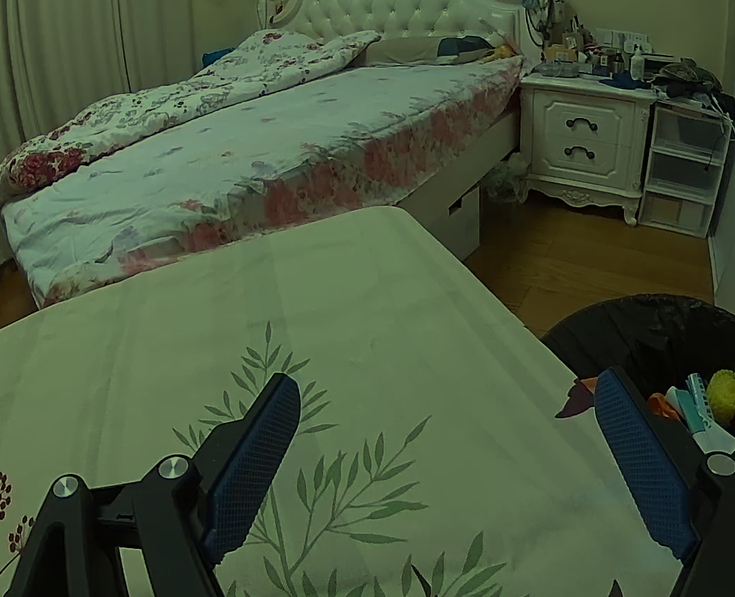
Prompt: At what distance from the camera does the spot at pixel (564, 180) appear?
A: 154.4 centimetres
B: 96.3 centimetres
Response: A: 154.4 centimetres

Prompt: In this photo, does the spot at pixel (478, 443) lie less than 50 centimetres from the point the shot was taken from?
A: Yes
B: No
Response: A: Yes

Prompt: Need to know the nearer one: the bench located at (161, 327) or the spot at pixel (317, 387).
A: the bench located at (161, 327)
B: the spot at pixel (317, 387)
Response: B: the spot at pixel (317, 387)

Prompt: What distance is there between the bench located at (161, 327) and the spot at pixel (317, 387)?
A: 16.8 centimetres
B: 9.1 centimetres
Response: A: 16.8 centimetres

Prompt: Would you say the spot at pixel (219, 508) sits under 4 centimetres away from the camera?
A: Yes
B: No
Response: B: No

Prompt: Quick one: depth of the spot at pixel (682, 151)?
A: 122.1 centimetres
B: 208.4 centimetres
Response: A: 122.1 centimetres

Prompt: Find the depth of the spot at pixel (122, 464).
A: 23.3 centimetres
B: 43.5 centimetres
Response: A: 23.3 centimetres

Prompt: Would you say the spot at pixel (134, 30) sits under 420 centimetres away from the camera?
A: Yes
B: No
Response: A: Yes

